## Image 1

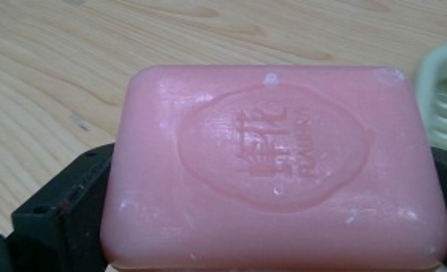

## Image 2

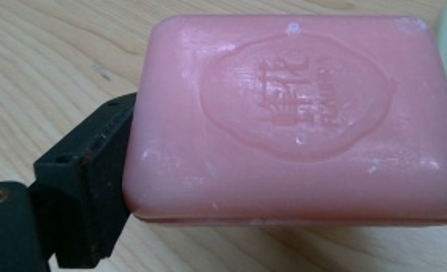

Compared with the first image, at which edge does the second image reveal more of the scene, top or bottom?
bottom
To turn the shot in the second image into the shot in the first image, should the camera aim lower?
no
